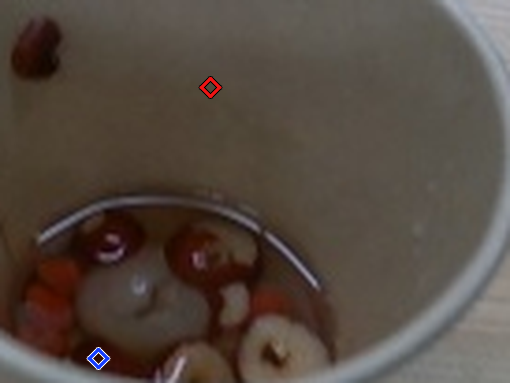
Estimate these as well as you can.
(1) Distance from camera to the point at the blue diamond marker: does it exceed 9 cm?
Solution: Yes.
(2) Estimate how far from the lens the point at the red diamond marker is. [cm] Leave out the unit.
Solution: 15
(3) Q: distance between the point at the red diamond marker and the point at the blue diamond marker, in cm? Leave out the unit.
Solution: 5
